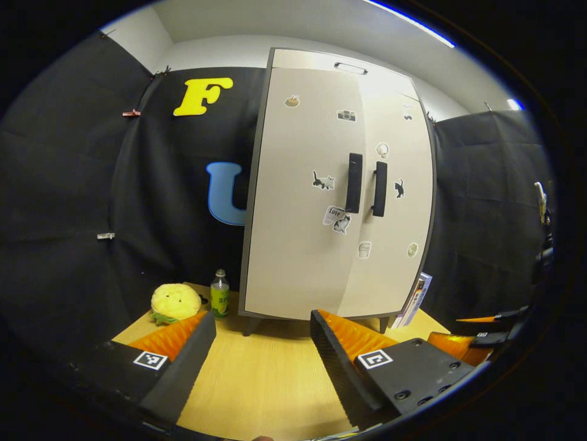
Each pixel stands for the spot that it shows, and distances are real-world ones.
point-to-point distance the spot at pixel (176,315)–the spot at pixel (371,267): 0.56 meters
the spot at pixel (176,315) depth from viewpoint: 0.44 meters
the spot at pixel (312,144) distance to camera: 0.40 meters
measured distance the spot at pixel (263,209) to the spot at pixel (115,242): 0.78 meters
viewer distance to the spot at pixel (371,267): 0.44 meters
